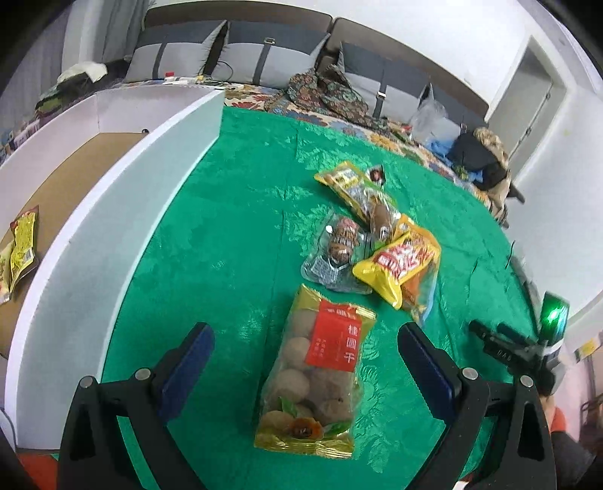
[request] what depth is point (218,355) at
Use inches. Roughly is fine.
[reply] 7in
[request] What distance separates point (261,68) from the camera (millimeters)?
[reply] 886mm
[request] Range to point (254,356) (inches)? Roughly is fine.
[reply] 7in
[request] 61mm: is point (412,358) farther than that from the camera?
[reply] yes
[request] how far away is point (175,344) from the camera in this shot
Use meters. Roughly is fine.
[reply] 0.16m
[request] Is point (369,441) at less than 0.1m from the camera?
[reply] no
